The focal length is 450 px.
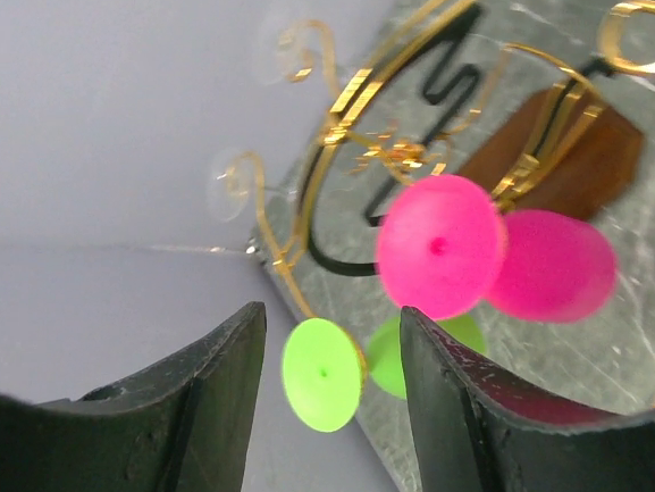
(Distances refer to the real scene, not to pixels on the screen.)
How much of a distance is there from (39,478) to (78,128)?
55.4 centimetres

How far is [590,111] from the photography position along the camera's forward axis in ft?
1.37

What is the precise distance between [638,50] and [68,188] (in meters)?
0.64

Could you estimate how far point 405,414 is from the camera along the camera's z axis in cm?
55.9

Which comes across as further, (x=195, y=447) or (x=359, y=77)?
(x=359, y=77)

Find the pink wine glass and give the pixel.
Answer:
(439, 244)

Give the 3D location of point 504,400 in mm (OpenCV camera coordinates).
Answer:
(29, 25, 72)

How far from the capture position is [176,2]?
0.47 metres

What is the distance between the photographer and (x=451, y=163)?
1.761ft

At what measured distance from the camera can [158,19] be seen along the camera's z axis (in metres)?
0.48

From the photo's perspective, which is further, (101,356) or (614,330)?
(101,356)

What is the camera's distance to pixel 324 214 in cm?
67.5

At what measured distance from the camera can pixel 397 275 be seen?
0.802 feet

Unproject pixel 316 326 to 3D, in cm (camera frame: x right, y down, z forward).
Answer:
(-0.8, 5.5, 30.3)

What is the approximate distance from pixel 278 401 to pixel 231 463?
0.53 meters

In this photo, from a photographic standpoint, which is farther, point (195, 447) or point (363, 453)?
point (363, 453)

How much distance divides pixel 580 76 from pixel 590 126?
82mm

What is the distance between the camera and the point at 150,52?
0.50 meters
